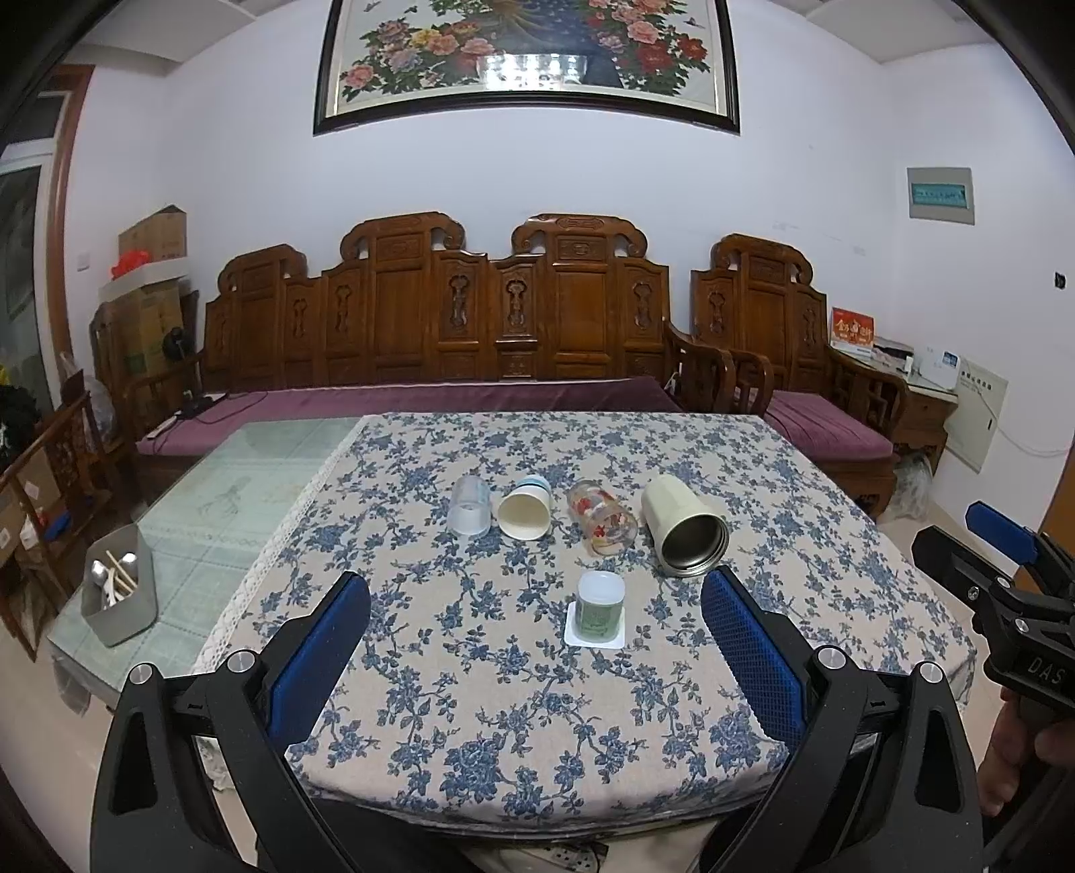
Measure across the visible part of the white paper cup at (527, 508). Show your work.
Real span: about 6.9 cm
Endpoints: (498, 508), (551, 508)
Apparent span = 551 - 498 = 53 px
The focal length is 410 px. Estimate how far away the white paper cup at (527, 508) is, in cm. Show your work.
Depth = focal length * real span / apparent span = 410 * 6.9 / 53 = 53.4 cm
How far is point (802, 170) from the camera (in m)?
1.248
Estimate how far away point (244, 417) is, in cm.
123.6
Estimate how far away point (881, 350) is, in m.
1.423
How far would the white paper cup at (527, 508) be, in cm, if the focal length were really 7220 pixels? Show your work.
Depth = focal length * real span / apparent span = 7220 * 6.9 / 53 = 940.0 cm
